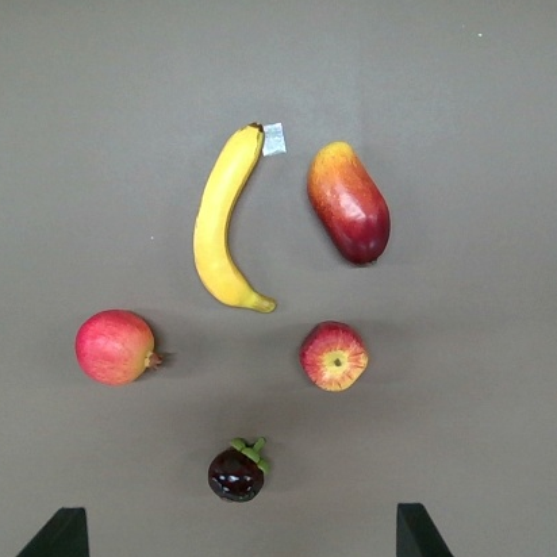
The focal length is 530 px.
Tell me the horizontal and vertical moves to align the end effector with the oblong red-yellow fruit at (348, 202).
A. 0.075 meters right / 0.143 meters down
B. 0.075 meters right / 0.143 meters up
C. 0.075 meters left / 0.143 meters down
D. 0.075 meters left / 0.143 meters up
B
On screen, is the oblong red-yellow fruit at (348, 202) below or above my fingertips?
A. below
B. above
B
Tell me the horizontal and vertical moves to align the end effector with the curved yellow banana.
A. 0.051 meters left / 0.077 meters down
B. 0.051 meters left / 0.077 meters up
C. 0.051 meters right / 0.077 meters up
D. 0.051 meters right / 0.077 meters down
B
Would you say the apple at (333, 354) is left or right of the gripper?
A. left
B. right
B
